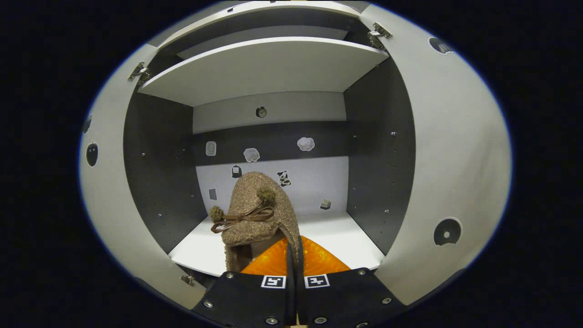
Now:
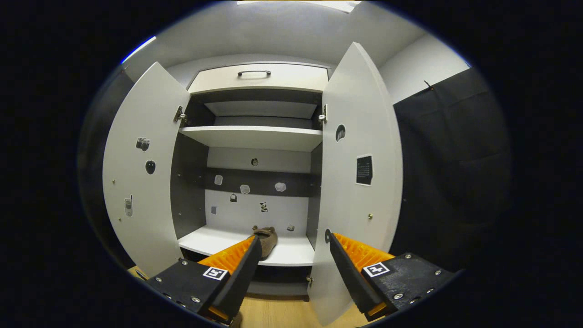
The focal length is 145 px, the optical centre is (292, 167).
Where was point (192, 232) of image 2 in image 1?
[189, 234]
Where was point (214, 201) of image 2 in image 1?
[211, 181]
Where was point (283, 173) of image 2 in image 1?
[306, 123]
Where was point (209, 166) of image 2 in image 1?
[196, 132]
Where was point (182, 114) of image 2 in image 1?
[144, 69]
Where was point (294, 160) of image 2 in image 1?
[320, 103]
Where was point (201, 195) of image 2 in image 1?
[190, 176]
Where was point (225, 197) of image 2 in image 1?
[225, 173]
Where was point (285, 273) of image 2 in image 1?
hidden
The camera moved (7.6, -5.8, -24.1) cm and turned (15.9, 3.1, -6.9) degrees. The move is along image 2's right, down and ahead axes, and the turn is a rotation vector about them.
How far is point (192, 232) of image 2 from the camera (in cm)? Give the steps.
Same point in image 1: (189, 234)
Lens distortion: too large to triangulate
Estimated depth ≈ 47.9 cm
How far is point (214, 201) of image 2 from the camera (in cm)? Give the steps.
Same point in image 1: (211, 181)
Lens distortion: too large to triangulate
Estimated depth ≈ 65.7 cm
